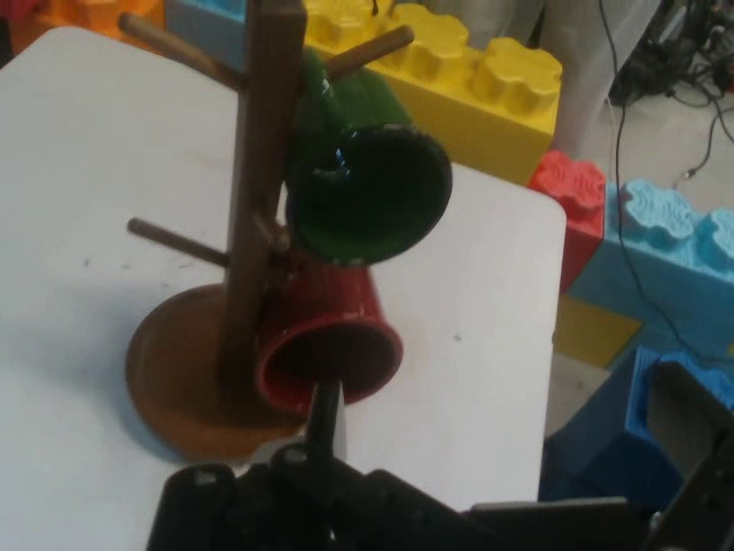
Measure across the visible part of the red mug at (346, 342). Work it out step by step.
Physical size ≈ 9.4 cm
Edges: (260, 326), (402, 353)
Apparent size = √((402 - 260)² + (353 - 326)²) = 145 px
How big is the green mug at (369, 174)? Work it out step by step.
Physical size ≈ 10.1 cm
Edges: (356, 264), (383, 80)
Apparent size = √((383 - 356)² + (264 - 80)²) = 186 px
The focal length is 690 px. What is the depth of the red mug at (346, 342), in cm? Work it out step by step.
Depth = focal length × physical size / apparent size = 690 × 9.4 / 145 = 44.7 cm
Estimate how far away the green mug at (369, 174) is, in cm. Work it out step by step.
Depth = focal length × physical size / apparent size = 690 × 10.1 / 186 = 37.5 cm
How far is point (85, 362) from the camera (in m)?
0.513
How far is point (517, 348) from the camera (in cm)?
60.7
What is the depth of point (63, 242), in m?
0.577
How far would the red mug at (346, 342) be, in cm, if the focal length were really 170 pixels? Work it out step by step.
Depth = focal length × physical size / apparent size = 170 × 9.4 / 145 = 11.0 cm
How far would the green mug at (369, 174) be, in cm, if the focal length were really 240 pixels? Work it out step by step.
Depth = focal length × physical size / apparent size = 240 × 10.1 / 186 = 13.0 cm
